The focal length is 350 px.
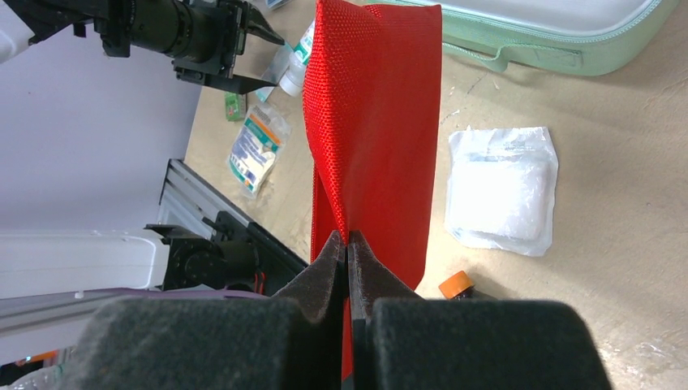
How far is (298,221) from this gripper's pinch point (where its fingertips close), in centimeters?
33.8

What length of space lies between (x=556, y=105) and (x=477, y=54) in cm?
8.7

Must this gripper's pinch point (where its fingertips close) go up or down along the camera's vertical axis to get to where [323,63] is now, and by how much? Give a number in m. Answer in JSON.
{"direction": "up", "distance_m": 0.054}

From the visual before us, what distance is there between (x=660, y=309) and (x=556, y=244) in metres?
0.08

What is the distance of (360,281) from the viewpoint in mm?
90

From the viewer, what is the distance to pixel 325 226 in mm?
144

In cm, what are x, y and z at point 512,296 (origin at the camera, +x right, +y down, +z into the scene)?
(14.7, 8.6, 31.8)

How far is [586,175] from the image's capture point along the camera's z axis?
28.4 centimetres

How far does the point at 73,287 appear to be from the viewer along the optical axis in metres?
0.34

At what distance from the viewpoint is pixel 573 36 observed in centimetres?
22.0

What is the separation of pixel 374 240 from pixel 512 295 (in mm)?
222

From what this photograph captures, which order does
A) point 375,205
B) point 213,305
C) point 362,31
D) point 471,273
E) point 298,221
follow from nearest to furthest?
point 213,305 → point 362,31 → point 375,205 → point 471,273 → point 298,221

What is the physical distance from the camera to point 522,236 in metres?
0.30

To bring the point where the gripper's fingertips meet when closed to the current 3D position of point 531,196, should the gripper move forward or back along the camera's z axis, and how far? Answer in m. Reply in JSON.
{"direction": "forward", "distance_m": 0.151}

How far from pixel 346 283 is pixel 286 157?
412 mm

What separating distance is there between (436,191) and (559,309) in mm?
333

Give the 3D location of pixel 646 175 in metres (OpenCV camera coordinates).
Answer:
(0.222, -0.019, 0.262)

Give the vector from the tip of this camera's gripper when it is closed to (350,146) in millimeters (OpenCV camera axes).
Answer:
(1, -33, -35)

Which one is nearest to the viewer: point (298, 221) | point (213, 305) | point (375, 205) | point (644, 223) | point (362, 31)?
point (213, 305)

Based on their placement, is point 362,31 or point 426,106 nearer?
point 362,31

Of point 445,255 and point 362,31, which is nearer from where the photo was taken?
point 362,31

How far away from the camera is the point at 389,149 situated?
14.4 cm

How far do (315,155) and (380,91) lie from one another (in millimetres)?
32

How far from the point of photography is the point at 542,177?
0.30 m

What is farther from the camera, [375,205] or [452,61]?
[452,61]

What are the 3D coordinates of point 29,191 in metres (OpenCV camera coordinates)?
(-0.491, -0.015, 0.532)

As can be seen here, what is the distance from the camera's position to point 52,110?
0.51 metres
